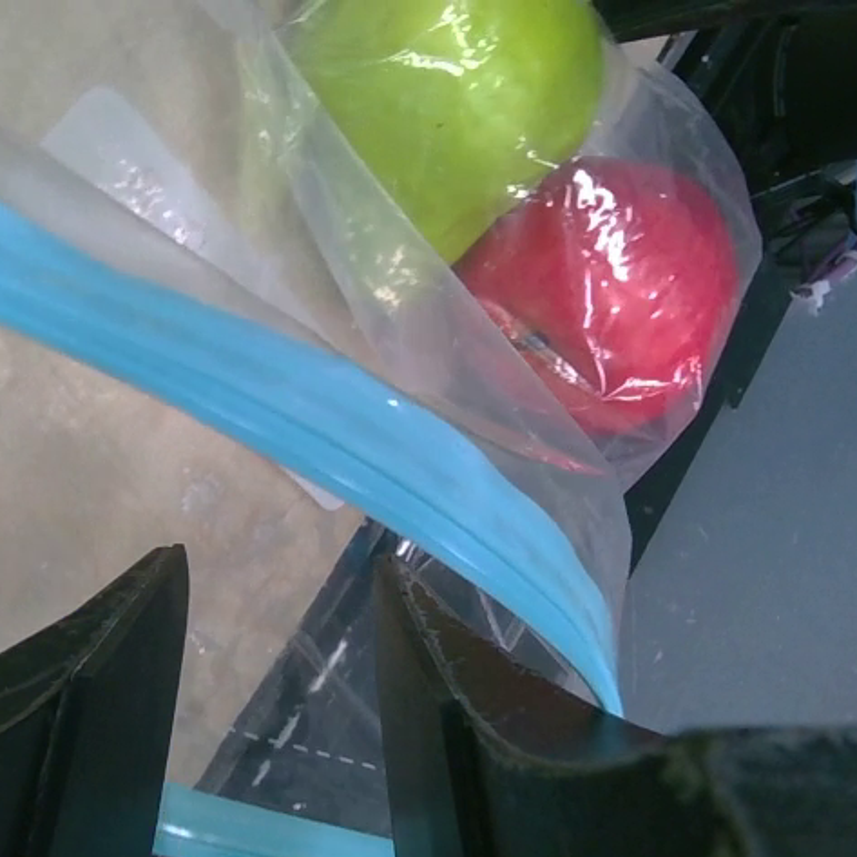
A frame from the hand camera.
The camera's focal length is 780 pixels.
**If the red apple and the green pear were packed in a box in reverse order from how the photo shows them, which side would the green pear be on, right or left?**
Right

**With the origin at the green pear and x increasing to the right in the image, is the red apple's x coordinate negative or positive?**
Positive

**Which has less clearance from the photo's top edge, the green pear or the red apple?**
The green pear

**If a gradient fades the image to black at its bottom edge, which of the green pear or the red apple would be dimmed more?**
The red apple

